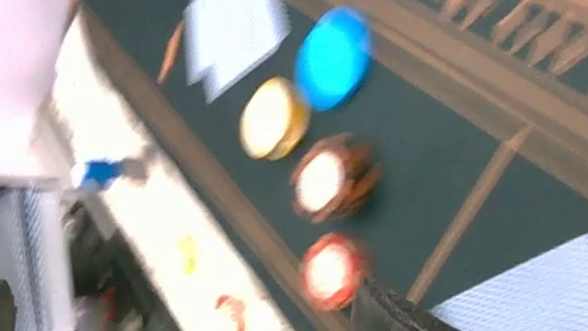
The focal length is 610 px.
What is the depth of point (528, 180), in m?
0.264
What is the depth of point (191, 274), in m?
0.511
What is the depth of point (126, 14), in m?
0.593
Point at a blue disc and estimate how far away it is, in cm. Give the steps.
Location: (336, 45)
Endpoints: (312, 108), (354, 10)
Apparent size = √((354 - 312)² + (108 - 10)²) = 107 px
Physical size ≈ 6.1 cm
Depth = focal length × physical size / apparent size = 610 × 6.1 / 107 = 34.8 cm
